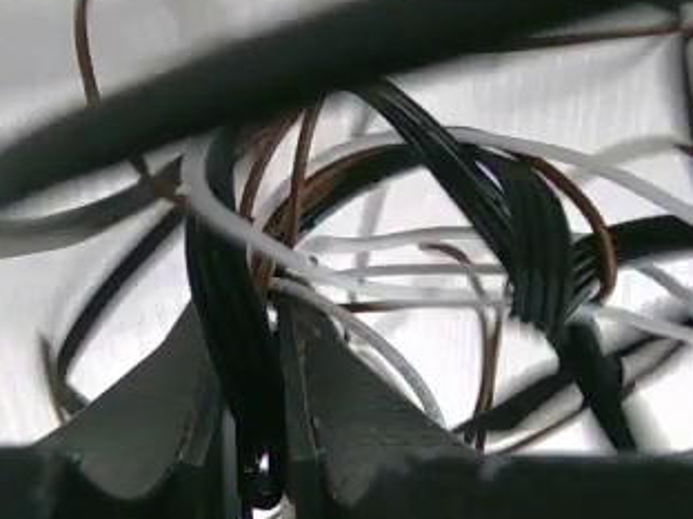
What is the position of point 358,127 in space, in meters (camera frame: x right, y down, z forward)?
(0.003, -0.031, 0.206)

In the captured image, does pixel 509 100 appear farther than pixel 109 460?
Yes

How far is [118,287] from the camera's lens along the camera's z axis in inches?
8.47

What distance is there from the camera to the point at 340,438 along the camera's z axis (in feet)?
0.266

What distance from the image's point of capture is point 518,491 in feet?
0.113

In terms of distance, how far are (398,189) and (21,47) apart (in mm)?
98

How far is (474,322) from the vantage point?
0.852 ft

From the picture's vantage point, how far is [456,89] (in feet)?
0.728

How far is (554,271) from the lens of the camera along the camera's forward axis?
0.137 m

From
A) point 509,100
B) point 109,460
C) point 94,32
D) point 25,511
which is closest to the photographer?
point 25,511

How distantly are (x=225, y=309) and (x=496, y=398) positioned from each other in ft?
0.589

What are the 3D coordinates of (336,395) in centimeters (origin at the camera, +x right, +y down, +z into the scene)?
(-0.1, 1.4, 9.3)

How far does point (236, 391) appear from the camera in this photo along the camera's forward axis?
10.5 cm

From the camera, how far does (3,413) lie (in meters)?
0.221

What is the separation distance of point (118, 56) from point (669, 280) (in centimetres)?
17.6

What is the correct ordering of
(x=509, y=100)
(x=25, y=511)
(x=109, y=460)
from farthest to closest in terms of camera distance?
1. (x=509, y=100)
2. (x=109, y=460)
3. (x=25, y=511)

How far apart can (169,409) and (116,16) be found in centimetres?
12.1

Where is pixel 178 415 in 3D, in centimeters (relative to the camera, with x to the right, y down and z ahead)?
(-1.7, 1.5, 8.6)

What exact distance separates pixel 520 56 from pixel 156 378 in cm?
15.9

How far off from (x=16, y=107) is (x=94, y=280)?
0.160 feet

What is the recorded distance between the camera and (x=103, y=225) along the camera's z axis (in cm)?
20.1

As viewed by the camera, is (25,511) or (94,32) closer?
(25,511)
